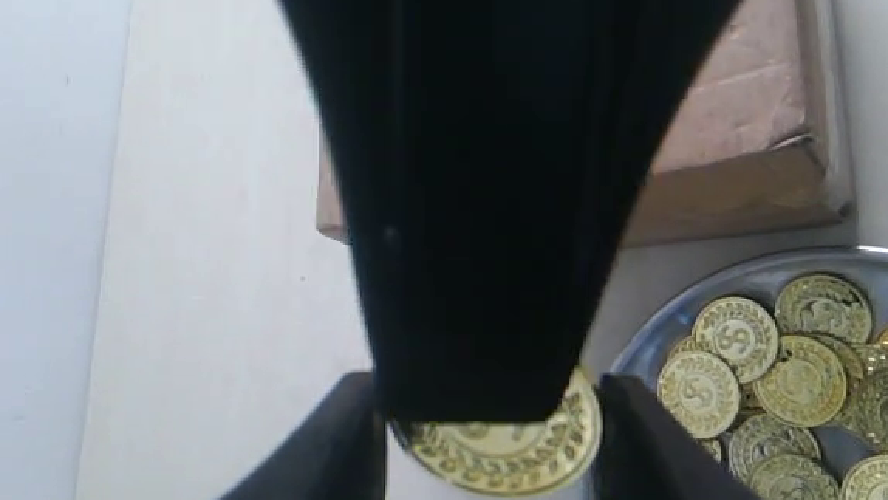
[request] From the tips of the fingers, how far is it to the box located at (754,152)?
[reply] About 13.7 centimetres.
